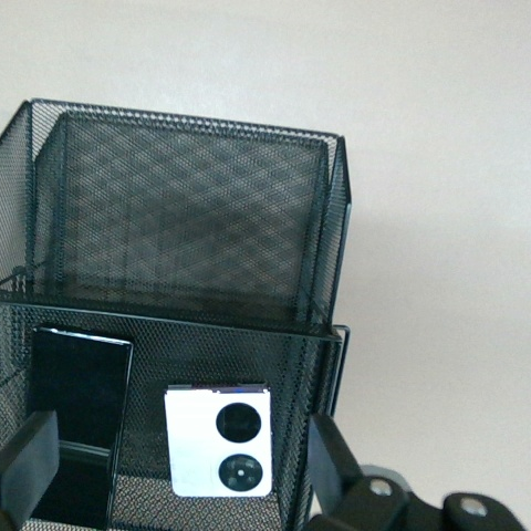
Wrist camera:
How much is the width of the lilac-white phone at (219, 440)? Measure in inches. Leave out the unit.
Answer:
2.9
Based on this photo, what's the distance between the lilac-white phone at (219, 440) and the long black phone at (79, 403)? Measure in inches. Leave out the unit.
Answer:
4.0
Camera-to-long black phone at (79, 403) range? Measure in inches. Leave out the unit.
Answer:
11.9
From the camera, how far is the lilac-white phone at (219, 440)? Measure in inches. Leave out the unit.
Answer:
11.9
